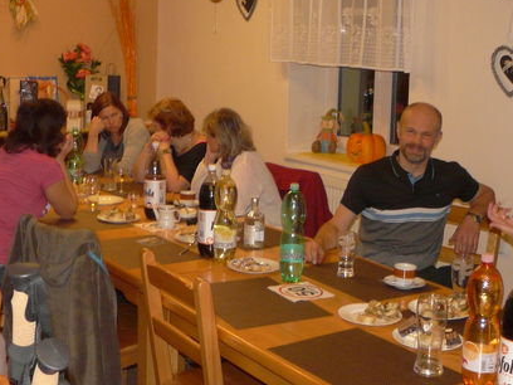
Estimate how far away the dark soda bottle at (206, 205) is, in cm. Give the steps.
Endpoints: (208, 165), (205, 257)
True size ≈ 35.3 cm
Size in the image = √((208 - 205)² + (257 - 165)²) = 92 px
Focal length ≈ 810 px
Depth = focal length · true size / size in the image = 810 · 35.3 / 92 = 310.8 cm
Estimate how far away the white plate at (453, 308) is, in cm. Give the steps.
Endpoints: (407, 306), (468, 309)
True size ≈ 18.7 cm
Size in the image = √((468 - 407)² + (309 - 306)²) = 61 px
Depth = focal length · true size / size in the image = 810 · 18.7 / 61 = 248.3 cm
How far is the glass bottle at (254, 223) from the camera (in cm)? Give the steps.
Endpoints: (254, 198), (253, 249)
True size ≈ 20.7 cm
Size in the image = √((254 - 253)² + (249 - 198)²) = 51 px
Depth = focal length · true size / size in the image = 810 · 20.7 / 51 = 328.8 cm
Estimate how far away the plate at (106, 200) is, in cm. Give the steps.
Endpoints: (88, 201), (123, 197)
True size ≈ 17.2 cm
Size in the image = √((123 - 88)² + (201 - 197)²) = 35 px
Depth = focal length · true size / size in the image = 810 · 17.2 / 35 = 398.1 cm
